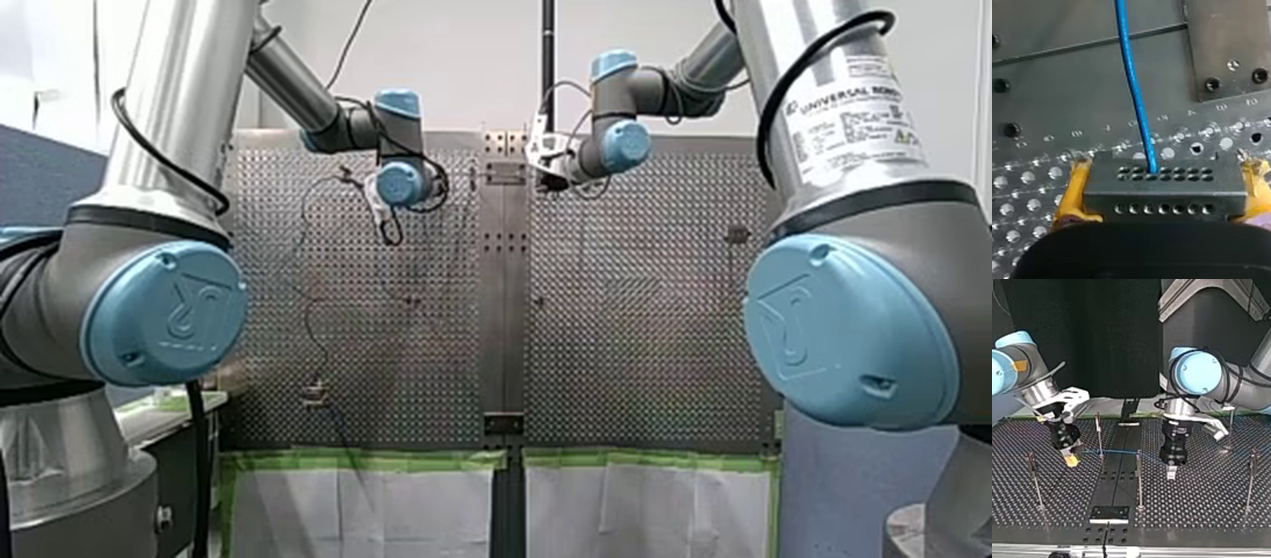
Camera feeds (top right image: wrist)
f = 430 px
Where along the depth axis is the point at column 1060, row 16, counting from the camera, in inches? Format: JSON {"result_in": 11.6}
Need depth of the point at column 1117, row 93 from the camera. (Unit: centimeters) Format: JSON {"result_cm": 29.5}
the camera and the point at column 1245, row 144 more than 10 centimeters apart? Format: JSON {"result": true}
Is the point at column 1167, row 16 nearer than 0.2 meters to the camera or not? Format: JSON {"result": false}
